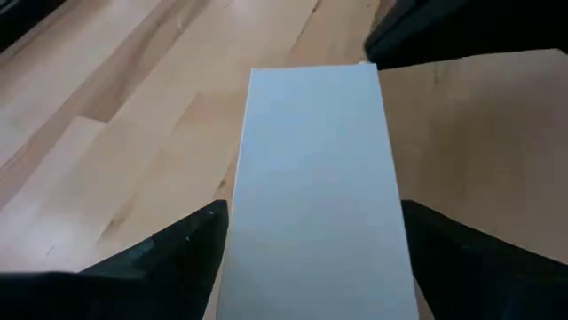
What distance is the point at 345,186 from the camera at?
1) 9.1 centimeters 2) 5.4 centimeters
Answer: 1
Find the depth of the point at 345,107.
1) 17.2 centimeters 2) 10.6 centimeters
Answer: 2
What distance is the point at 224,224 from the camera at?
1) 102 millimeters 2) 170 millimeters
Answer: 1
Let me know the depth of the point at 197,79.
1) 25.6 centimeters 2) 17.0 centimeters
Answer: 2
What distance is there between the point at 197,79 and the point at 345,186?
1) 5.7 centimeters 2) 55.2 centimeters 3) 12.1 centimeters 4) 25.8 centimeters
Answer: 3
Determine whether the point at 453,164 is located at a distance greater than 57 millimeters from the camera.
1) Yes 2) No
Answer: 1
